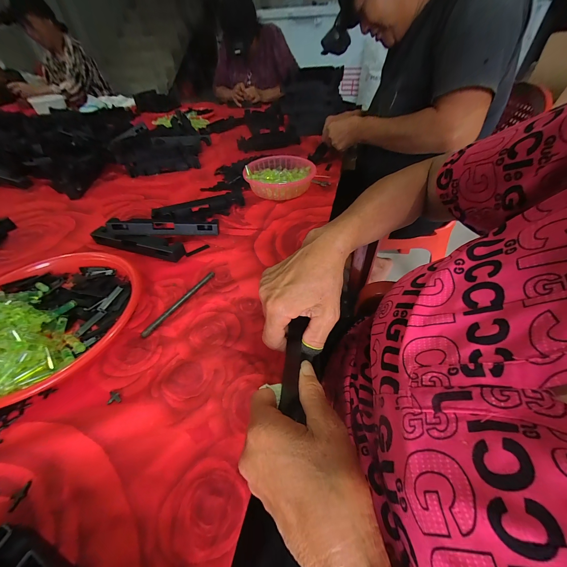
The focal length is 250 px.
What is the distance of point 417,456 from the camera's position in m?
0.155

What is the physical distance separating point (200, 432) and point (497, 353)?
0.265 meters

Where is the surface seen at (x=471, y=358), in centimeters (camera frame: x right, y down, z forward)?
(12.5, 5.0, 16.7)

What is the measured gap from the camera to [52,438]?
253 millimetres

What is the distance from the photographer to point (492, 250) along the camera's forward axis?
205 millimetres

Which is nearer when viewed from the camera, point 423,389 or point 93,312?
point 423,389

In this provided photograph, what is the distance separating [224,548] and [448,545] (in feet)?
0.541

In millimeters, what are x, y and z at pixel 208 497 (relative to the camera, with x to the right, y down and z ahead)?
(-65, 186, 219)

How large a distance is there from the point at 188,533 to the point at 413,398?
0.685ft

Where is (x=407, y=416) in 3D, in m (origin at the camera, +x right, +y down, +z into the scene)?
(0.083, 0.089, 0.168)

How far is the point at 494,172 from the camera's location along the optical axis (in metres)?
0.248

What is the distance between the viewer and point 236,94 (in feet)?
4.254

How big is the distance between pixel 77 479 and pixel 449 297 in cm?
36.7

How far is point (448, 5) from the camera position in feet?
1.667

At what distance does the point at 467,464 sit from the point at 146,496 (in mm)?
253

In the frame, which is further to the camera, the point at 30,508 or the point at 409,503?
the point at 30,508

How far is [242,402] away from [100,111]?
1.646 m

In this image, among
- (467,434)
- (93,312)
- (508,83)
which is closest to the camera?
(467,434)

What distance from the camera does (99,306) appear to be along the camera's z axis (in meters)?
0.370

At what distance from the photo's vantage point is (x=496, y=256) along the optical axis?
198 mm

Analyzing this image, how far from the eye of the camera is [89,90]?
145.0cm

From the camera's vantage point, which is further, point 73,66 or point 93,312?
point 73,66

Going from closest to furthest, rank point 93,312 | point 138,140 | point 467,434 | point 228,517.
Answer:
point 467,434 → point 228,517 → point 93,312 → point 138,140
